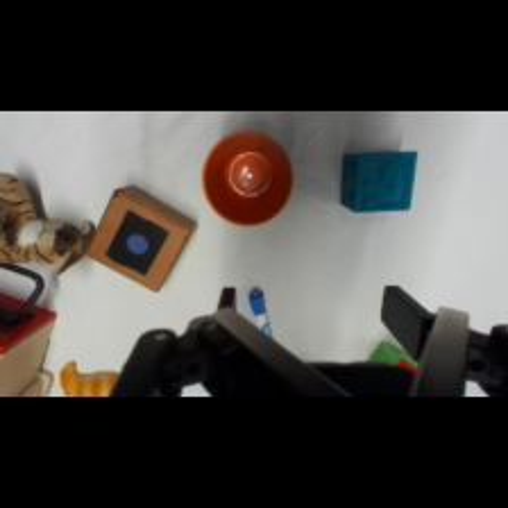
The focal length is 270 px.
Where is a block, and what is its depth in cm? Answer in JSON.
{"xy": [370, 182], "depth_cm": 26.6}
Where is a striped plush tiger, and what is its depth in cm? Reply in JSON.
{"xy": [26, 236], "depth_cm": 27.8}
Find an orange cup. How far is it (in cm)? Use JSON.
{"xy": [248, 178], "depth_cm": 31.0}
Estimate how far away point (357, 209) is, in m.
0.273
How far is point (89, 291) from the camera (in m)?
0.359
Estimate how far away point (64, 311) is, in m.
0.368
